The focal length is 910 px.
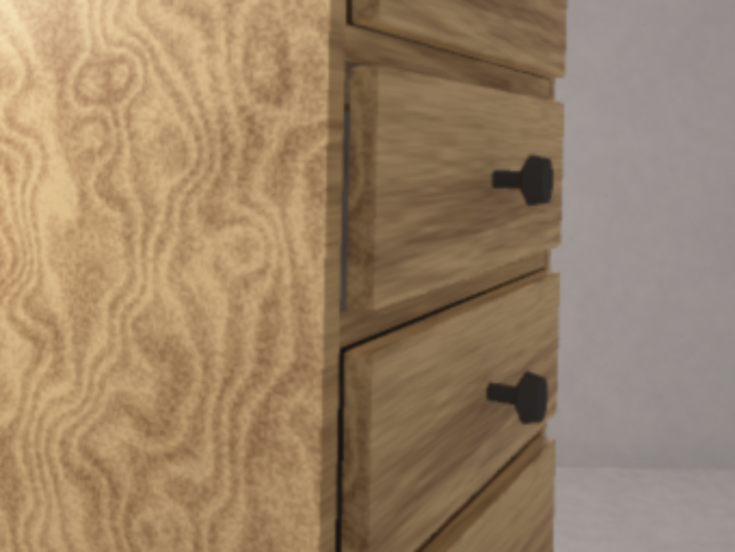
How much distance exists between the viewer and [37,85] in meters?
0.410

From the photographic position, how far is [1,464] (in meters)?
0.445

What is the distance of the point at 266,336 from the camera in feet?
1.227

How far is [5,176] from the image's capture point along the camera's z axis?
16.74 inches

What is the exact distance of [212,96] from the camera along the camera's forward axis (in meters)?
0.372
